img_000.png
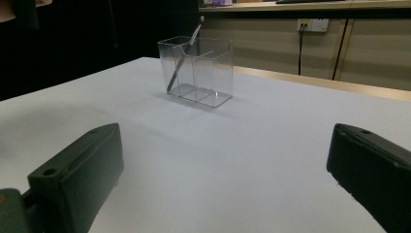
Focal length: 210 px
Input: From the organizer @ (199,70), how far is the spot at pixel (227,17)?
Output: 1183 mm.
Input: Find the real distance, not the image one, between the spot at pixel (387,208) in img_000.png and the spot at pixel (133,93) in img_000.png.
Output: 432 mm.
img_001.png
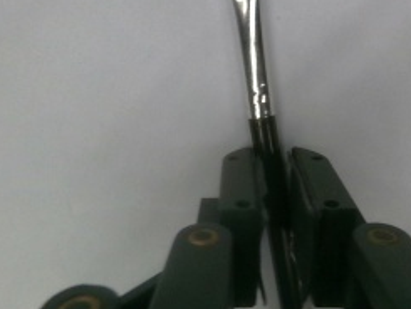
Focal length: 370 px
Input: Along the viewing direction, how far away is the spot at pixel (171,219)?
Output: 111 mm.
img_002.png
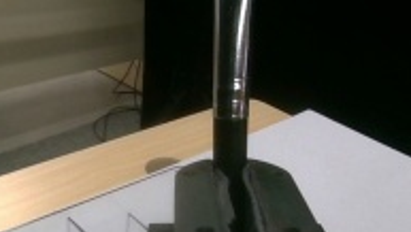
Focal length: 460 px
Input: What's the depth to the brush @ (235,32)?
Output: 107 mm.
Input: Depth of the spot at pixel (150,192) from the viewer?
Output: 277 mm.
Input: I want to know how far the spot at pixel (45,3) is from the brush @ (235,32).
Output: 1570 mm.
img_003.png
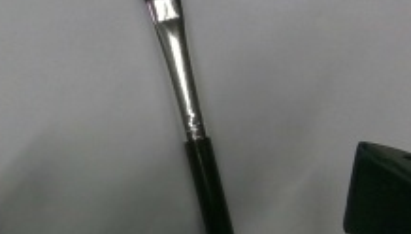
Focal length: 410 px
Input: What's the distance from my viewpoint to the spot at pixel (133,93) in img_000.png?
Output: 438 mm.
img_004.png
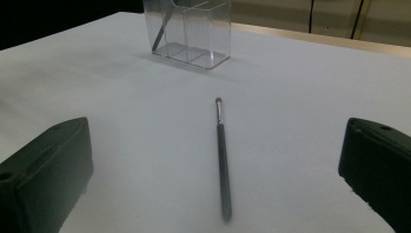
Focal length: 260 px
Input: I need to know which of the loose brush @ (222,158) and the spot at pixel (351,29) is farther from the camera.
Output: The spot at pixel (351,29).
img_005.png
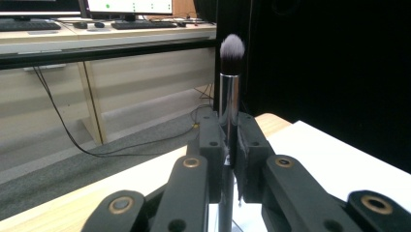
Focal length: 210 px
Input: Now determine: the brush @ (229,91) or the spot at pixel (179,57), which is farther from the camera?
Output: The spot at pixel (179,57).
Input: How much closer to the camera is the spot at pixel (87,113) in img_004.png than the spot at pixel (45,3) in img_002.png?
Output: 1247 mm.
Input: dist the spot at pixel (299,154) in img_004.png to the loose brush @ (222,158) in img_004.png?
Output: 68 mm.
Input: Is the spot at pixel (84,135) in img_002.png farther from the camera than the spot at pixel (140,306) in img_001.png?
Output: Yes.
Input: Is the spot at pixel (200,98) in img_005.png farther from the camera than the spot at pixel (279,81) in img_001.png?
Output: Yes.
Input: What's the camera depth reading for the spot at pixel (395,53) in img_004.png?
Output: 429 mm.
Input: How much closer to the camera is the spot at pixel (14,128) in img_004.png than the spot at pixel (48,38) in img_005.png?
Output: 710 mm.
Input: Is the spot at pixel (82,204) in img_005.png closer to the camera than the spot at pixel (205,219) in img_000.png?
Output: No.
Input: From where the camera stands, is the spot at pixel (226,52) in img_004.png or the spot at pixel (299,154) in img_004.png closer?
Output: The spot at pixel (299,154) in img_004.png.
